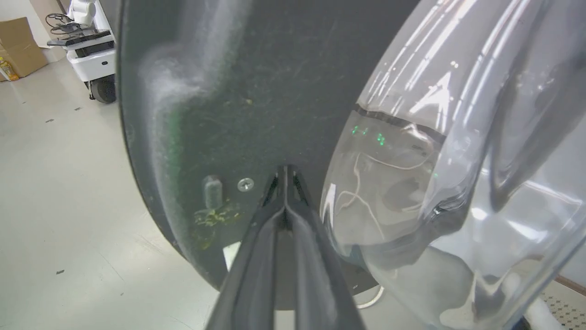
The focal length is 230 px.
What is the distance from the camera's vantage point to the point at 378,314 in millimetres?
502

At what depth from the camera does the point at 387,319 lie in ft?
1.62
